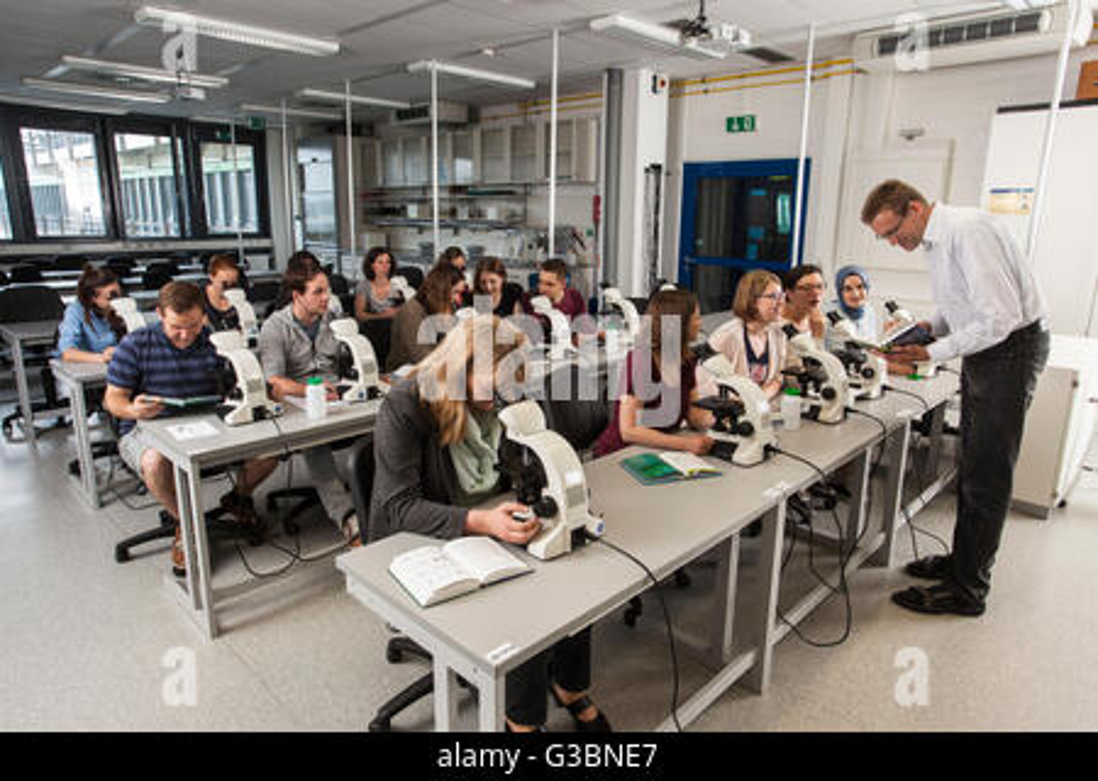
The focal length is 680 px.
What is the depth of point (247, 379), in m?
2.56
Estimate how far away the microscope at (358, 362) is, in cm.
289.6
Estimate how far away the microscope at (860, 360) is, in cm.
302.9
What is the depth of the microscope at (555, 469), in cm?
160.8
